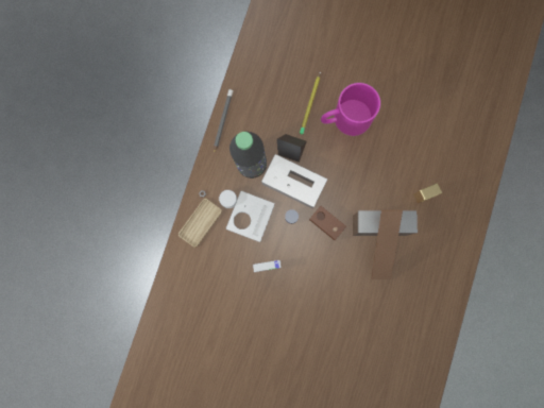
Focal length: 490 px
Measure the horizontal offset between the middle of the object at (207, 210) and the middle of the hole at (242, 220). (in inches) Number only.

4

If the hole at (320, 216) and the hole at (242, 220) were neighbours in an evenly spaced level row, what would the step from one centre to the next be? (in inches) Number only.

7

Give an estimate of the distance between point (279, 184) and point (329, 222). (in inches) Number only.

5

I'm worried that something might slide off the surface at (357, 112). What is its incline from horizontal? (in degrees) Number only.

0

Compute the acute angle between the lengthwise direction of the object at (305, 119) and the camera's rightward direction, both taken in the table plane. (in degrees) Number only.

73

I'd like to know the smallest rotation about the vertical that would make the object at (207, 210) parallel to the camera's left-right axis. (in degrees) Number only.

55

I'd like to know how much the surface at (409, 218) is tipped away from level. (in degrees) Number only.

0

